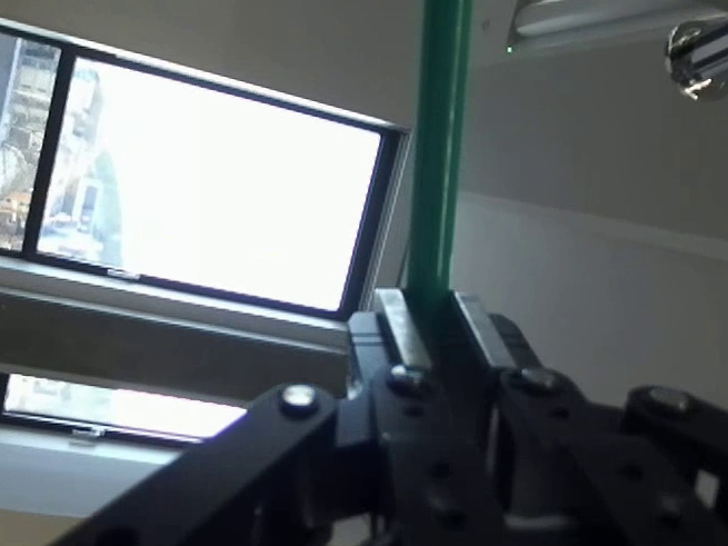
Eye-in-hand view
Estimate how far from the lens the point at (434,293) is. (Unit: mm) 167 millimetres.
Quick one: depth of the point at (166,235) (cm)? 464.9 centimetres.
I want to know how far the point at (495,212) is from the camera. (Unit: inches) 118.3 inches.
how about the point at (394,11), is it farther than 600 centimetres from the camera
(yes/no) No.
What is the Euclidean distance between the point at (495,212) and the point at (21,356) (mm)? 2935 millimetres.
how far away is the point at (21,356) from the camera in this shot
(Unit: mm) 4506 millimetres.
